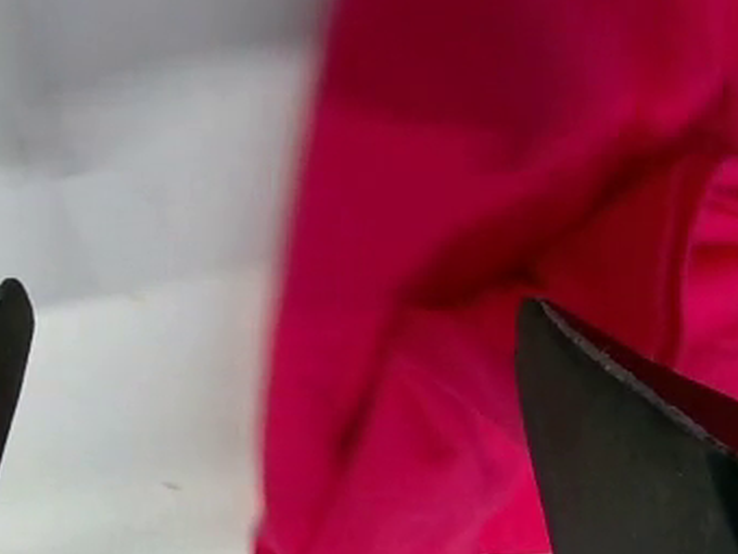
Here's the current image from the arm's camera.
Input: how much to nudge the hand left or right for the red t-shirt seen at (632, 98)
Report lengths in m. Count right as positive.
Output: 0.072
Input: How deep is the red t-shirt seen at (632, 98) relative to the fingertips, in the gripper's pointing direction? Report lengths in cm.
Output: 4.6
